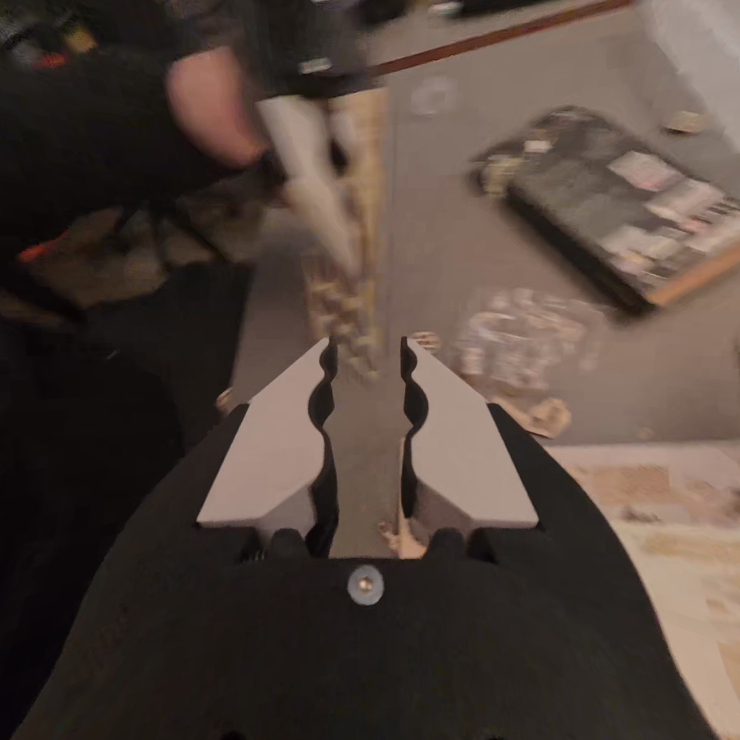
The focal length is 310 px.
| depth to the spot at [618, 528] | 14.3 centimeters |
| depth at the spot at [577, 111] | 26.6 centimeters |
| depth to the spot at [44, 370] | 22.7 centimeters |
